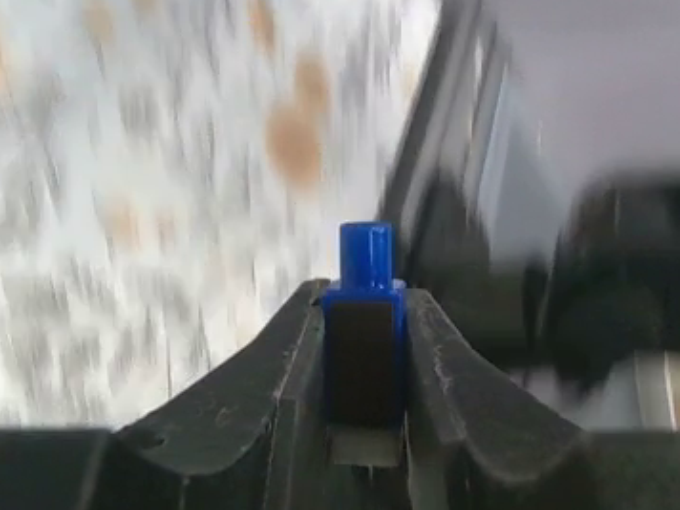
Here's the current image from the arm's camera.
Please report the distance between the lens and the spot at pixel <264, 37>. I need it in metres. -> 0.339m
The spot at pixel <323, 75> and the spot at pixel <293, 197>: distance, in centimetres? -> 8.0cm
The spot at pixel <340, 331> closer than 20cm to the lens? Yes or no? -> Yes
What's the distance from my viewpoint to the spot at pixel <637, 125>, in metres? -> 0.594m
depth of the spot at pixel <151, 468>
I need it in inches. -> 1.6in
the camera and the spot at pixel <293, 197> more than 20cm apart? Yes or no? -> Yes
